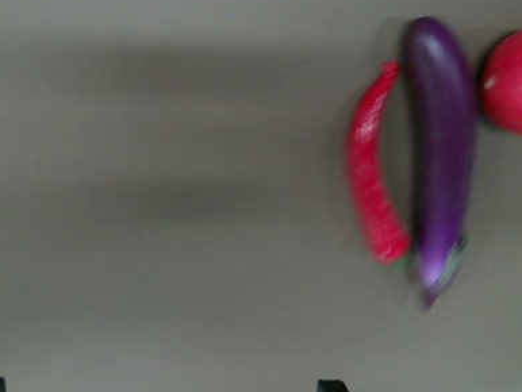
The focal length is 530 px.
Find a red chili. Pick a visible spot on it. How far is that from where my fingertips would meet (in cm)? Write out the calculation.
Where the fingertips would meet: at (163, 390), depth ≈ 16.4 cm
Red chili: at (388, 239), depth ≈ 40.2 cm
Ahead = object depth - fingertip depth = 40.2 - 16.4 = 23.8 cm
Right of the fingertips ≈ 15.8 cm
Down from the fingertips ≈ -2.6 cm
Straight-line distance = sqrt(ahead^2 + right^2 + down^2) = sqrt(23.8^2 + 15.8^2 + (-2.6)^2) = 28.7 cm
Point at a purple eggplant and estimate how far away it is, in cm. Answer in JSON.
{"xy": [437, 64], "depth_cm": 34.9}
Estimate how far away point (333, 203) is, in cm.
42.0
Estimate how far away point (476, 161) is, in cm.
41.7
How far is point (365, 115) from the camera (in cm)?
37.2
